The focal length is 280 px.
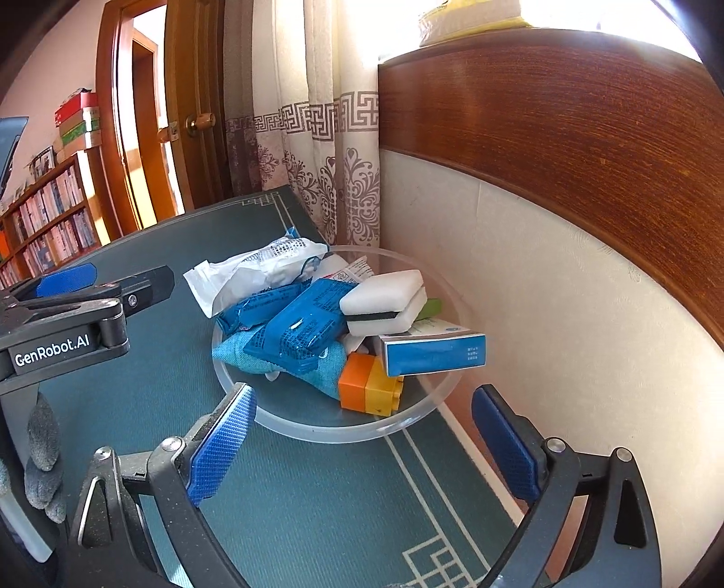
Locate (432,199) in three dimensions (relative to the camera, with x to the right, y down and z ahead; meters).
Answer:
(0.068, -0.105, 0.252)

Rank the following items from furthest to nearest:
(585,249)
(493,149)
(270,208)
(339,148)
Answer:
(270,208)
(339,148)
(493,149)
(585,249)

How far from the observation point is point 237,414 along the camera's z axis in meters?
0.090

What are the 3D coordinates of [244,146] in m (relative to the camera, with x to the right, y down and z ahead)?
(-0.418, -0.564, 0.797)

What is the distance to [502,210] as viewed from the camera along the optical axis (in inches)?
6.84

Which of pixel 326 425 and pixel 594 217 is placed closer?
pixel 594 217

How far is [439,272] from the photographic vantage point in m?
0.279

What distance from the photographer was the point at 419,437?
18.7 centimetres

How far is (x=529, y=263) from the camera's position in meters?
0.164

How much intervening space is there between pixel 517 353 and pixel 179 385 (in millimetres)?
296

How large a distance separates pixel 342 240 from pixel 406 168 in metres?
0.140

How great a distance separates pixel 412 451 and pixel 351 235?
271mm

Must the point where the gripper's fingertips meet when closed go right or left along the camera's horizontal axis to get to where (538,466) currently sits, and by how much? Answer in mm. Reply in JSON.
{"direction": "right", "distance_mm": 48}

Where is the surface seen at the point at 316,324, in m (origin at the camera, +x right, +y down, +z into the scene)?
(-0.031, 0.012, 0.185)

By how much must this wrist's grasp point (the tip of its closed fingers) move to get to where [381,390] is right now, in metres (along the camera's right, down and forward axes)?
(0.011, 0.019, 0.049)

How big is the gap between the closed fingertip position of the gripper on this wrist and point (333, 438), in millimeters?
55

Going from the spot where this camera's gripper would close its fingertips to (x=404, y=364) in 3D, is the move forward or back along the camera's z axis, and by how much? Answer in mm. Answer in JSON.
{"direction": "forward", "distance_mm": 23}

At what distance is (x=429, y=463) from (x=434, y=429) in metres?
0.029

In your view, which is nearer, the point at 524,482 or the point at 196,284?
the point at 524,482

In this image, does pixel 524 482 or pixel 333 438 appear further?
pixel 333 438

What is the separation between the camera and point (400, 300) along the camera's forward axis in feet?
0.553

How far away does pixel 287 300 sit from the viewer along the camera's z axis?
237mm

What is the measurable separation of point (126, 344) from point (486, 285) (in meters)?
0.237

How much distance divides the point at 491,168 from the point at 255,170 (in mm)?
927

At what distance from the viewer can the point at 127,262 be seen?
385 mm

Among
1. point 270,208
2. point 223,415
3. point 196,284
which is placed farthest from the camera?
point 270,208

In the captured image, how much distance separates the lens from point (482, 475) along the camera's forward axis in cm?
16.1
